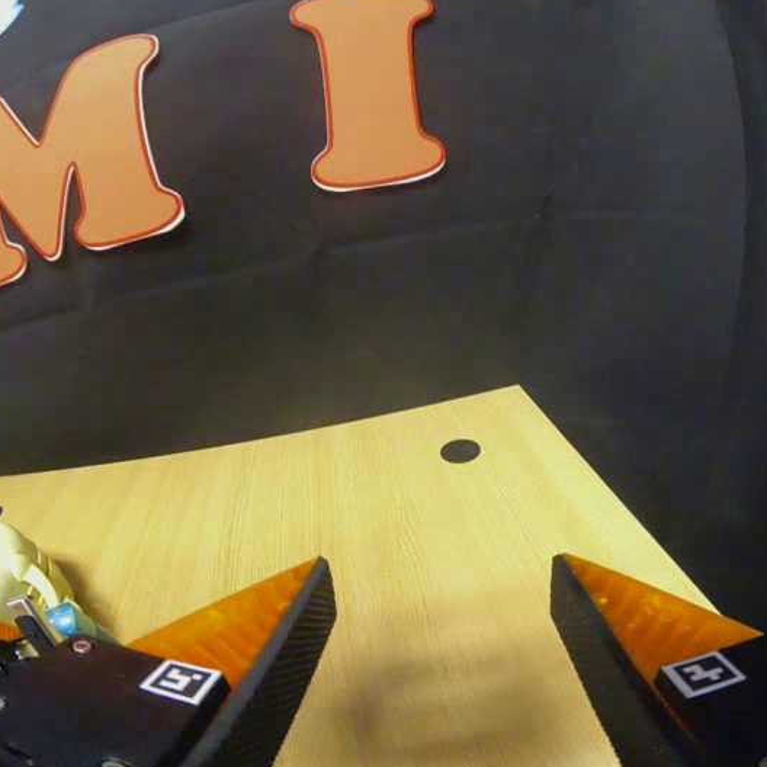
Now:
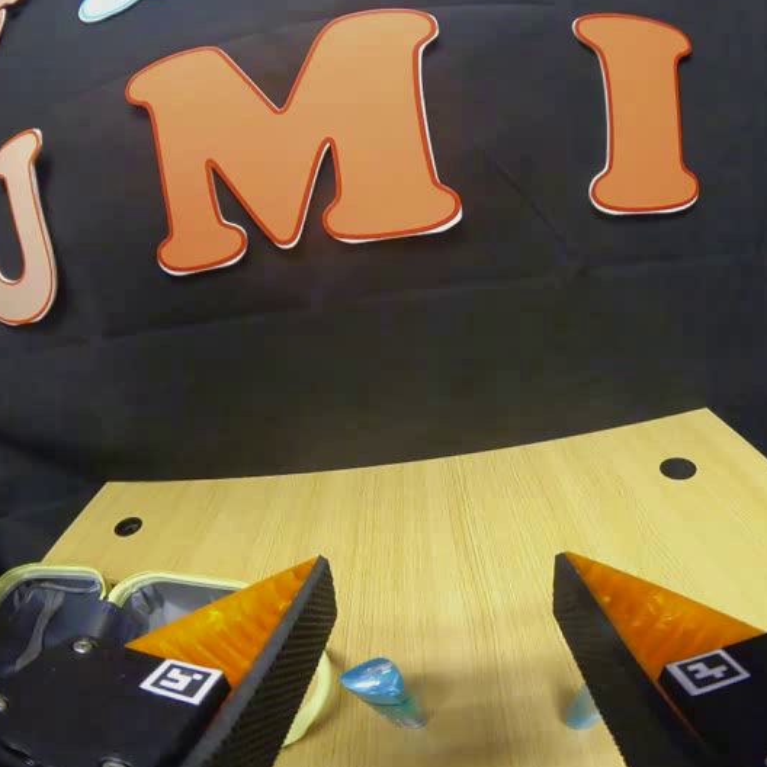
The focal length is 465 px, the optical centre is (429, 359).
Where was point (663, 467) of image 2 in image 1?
[444, 449]
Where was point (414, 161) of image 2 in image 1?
[139, 172]
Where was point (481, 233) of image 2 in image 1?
[214, 226]
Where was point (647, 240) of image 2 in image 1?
[389, 213]
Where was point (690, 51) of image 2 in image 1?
[431, 13]
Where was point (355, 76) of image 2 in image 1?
[90, 104]
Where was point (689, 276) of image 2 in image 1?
[449, 246]
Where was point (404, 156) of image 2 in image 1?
[130, 168]
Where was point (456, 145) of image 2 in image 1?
[176, 150]
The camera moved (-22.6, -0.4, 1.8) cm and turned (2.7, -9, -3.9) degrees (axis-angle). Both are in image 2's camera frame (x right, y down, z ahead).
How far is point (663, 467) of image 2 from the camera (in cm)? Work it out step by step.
In image 1: (444, 449)
Lens distortion: too large to triangulate
Depth ~ 57.4 cm
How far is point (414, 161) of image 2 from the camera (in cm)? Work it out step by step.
In image 1: (139, 172)
Lens distortion: too large to triangulate
Depth ~ 46.1 cm
